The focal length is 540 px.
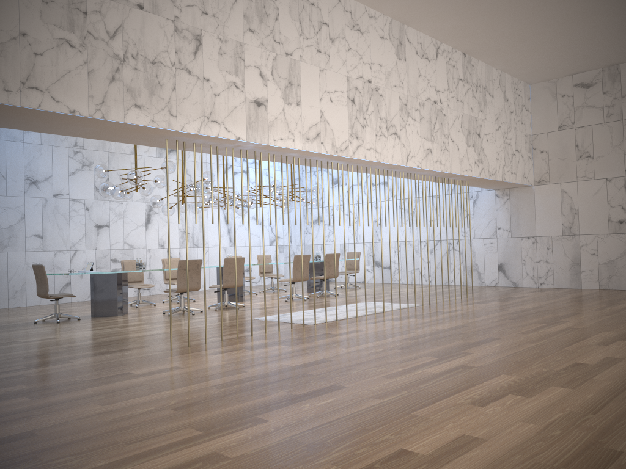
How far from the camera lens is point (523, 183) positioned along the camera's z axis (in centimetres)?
1285

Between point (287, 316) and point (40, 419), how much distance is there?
17.7 feet

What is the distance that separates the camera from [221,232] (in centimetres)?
1630

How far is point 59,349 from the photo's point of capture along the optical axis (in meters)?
6.52

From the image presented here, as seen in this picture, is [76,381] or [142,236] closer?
[76,381]

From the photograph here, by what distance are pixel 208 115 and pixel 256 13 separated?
1.65m

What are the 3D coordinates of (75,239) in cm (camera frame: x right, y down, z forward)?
(-577, 11, 1317)

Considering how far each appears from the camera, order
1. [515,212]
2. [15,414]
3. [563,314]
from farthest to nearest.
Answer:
[515,212]
[563,314]
[15,414]

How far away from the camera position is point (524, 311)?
876 centimetres

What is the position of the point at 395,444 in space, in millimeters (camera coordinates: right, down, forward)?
(466, 1191, 3075)

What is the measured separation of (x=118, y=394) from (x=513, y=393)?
306 centimetres

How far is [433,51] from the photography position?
10154 millimetres

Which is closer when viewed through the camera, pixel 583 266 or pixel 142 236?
pixel 583 266

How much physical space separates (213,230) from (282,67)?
9.38 meters

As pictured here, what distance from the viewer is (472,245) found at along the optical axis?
47.4 ft

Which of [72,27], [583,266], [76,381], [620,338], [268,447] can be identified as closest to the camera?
[268,447]

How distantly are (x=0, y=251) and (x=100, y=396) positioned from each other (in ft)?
30.6

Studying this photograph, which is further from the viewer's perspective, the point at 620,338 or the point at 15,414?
the point at 620,338

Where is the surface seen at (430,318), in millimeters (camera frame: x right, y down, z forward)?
(1799, 1285, 8288)

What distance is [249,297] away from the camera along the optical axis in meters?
12.9

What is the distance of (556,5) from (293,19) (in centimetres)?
457

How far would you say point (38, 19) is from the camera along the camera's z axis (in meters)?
5.08

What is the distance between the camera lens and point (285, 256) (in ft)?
59.5
